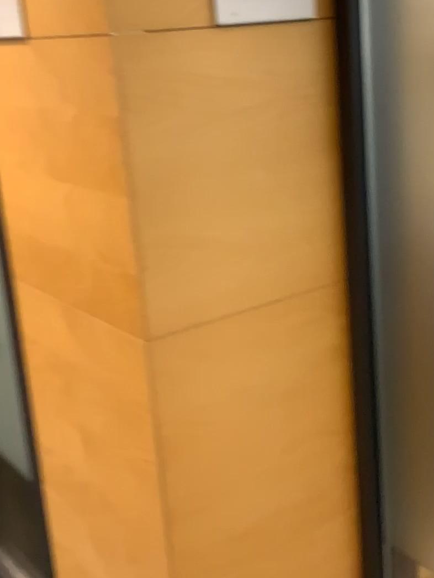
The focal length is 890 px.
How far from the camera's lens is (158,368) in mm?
1558

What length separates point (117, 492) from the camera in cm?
182

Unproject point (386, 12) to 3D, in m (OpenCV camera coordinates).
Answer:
(0.30, -0.50, 1.55)

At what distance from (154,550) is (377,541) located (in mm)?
494

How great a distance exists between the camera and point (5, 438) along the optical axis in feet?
7.43

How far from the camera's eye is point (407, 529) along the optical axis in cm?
183

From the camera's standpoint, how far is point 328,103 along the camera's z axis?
160 centimetres

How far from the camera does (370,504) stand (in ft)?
6.18

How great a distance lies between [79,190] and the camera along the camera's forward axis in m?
1.64

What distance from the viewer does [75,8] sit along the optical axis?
147 centimetres

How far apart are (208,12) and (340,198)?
44cm

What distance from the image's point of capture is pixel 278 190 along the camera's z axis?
1586mm

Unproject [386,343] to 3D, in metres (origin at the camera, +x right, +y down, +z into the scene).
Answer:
(0.33, 0.11, 1.73)

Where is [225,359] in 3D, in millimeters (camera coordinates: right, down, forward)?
(15, 127, 1604)

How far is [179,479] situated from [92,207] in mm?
516
